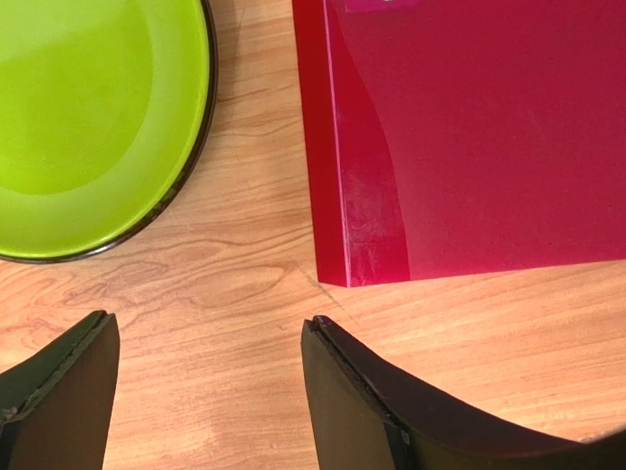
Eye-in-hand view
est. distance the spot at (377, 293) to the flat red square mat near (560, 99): 10 cm.
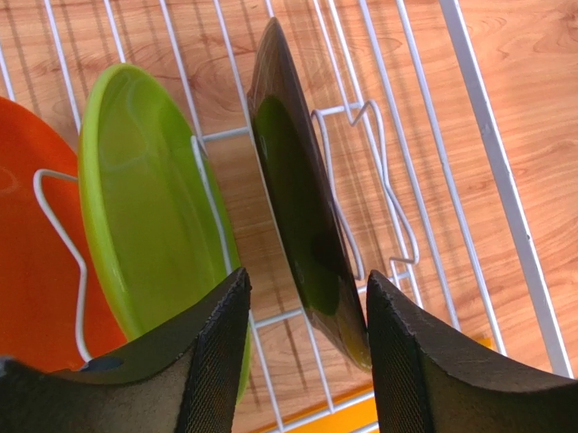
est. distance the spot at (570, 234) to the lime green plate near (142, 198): 32 cm.
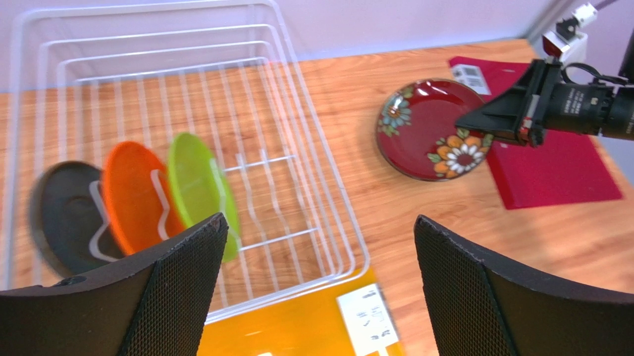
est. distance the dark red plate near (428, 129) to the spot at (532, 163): 21 cm.
